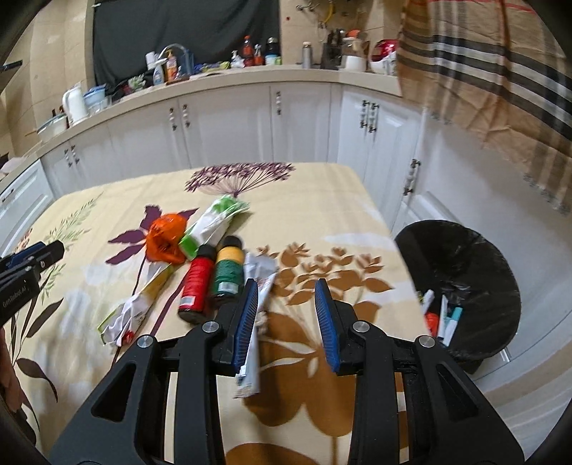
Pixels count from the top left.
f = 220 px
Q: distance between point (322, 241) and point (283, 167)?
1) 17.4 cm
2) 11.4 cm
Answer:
1
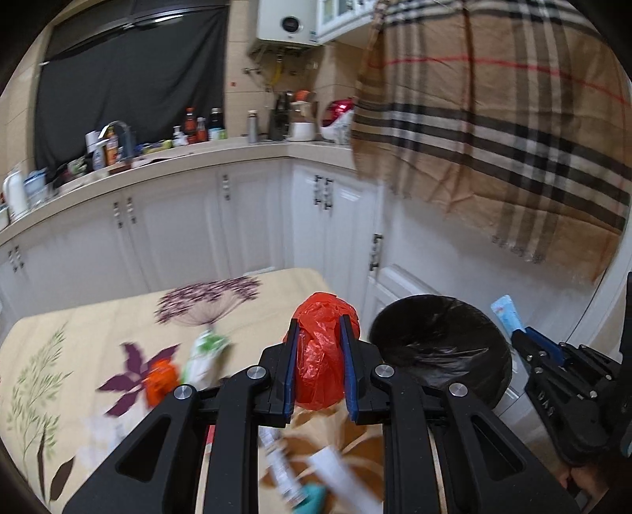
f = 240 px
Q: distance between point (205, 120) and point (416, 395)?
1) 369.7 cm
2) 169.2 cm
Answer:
2
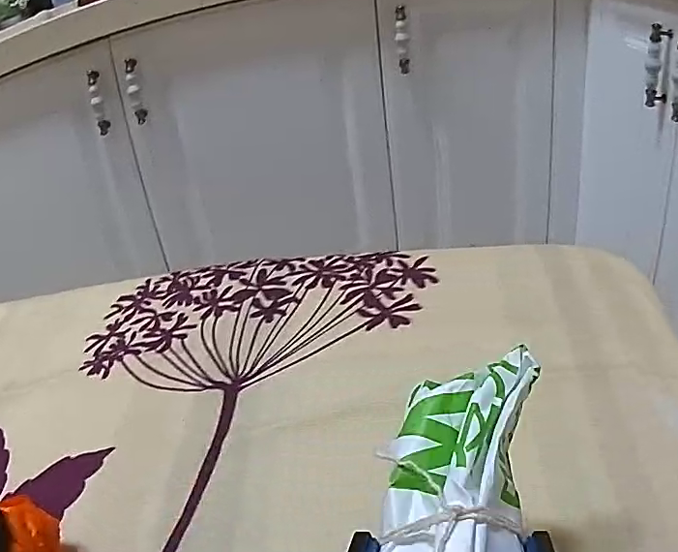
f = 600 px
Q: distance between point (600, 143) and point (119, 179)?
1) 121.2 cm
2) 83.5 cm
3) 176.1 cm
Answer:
2
